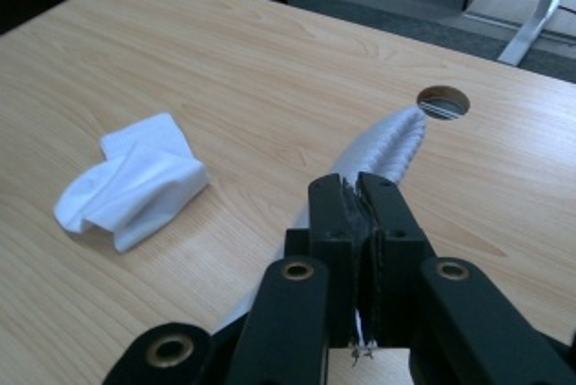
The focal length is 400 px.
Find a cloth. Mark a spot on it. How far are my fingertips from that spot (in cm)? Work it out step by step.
Where the fingertips would meet: at (346, 207), depth: about 11.2 cm
Cloth: at (133, 190), depth: about 29.1 cm
Ahead = object depth - fingertip depth = 29.1 - 11.2 = 17.9 cm
Right of the fingertips: about -14.2 cm
Down from the fingertips: about -0.2 cm
Straight-line distance = sqrt(ahead^2 + right^2 + down^2) = sqrt(17.9^2 + (-14.2)^2 + (-0.2)^2) = 22.8 cm
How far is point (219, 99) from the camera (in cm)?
40.8
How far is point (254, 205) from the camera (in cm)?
32.4
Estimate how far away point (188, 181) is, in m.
0.310
